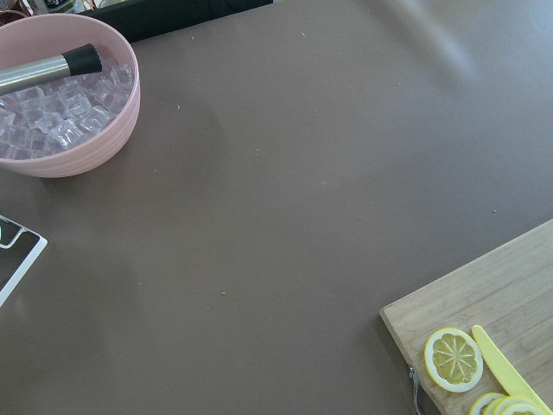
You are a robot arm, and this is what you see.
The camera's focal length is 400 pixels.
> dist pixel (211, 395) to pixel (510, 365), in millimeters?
291
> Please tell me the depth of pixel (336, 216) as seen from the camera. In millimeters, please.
472
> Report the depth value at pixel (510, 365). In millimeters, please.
388
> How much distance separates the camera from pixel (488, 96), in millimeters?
555
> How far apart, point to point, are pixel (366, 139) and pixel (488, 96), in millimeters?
193
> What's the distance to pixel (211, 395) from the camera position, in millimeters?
388
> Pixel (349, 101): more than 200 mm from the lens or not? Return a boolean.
true
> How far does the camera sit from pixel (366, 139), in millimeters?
518
